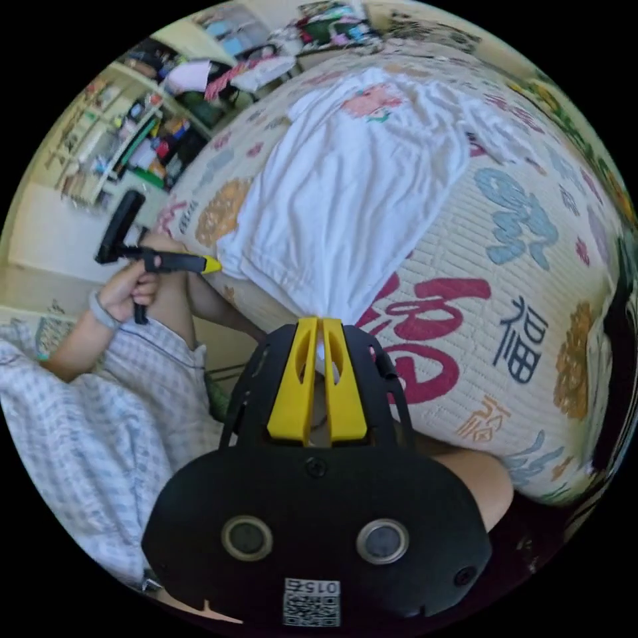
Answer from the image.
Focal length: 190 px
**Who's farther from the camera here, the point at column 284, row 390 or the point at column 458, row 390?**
From the camera's viewpoint, the farther of the point at column 284, row 390 and the point at column 458, row 390 is the point at column 458, row 390.

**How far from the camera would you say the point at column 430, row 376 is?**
The camera sees the point at column 430, row 376 at a depth of 19.3 cm.

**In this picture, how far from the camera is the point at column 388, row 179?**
From where the picture was taken, the point at column 388, row 179 is about 21.9 cm away.

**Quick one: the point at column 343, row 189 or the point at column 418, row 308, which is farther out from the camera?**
Between the point at column 418, row 308 and the point at column 343, row 189, the more distant from the lens is the point at column 343, row 189.

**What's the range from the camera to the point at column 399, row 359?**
The point at column 399, row 359 appears at a camera distance of 20.9 cm.

